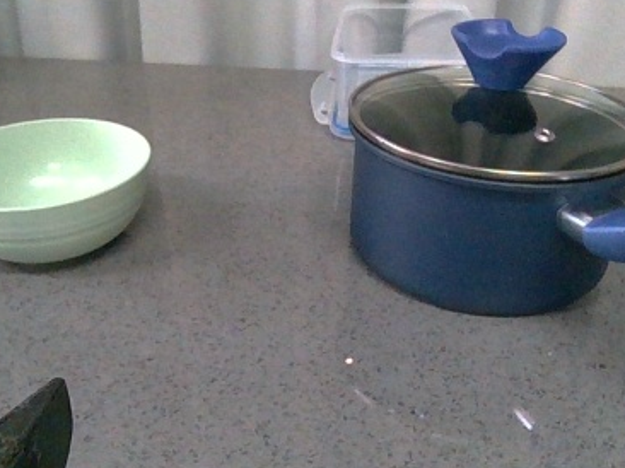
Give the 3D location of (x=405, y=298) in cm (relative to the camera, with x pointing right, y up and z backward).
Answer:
(5.4, -3.7, -39.7)

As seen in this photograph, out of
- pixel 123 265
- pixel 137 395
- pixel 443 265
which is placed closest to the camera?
pixel 137 395

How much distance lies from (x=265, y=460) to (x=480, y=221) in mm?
160

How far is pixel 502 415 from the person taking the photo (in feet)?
1.04

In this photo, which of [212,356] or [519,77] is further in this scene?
[519,77]

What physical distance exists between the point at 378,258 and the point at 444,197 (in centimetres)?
6.9

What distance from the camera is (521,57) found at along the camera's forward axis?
1.201 feet

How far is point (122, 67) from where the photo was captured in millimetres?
783

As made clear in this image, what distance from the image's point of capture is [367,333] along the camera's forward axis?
367 millimetres

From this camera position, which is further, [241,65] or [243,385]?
[241,65]

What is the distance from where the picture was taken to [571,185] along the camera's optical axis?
1.101 feet

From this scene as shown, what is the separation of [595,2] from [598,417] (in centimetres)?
53.2

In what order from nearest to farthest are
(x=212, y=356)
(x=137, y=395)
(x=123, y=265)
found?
(x=137, y=395) → (x=212, y=356) → (x=123, y=265)

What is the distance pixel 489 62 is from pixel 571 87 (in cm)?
8.2

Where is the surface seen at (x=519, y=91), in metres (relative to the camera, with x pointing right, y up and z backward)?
(0.117, 0.081, -0.391)

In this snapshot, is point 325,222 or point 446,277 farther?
point 325,222

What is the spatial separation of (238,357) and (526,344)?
0.500ft

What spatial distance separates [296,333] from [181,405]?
0.08 meters

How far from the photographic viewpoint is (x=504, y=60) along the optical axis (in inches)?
14.51

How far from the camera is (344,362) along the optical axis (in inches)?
13.60

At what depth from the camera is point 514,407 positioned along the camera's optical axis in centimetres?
32.2

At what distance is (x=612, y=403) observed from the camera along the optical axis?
327mm

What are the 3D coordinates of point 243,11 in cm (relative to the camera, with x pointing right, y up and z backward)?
(-7.9, 25.4, -77.7)
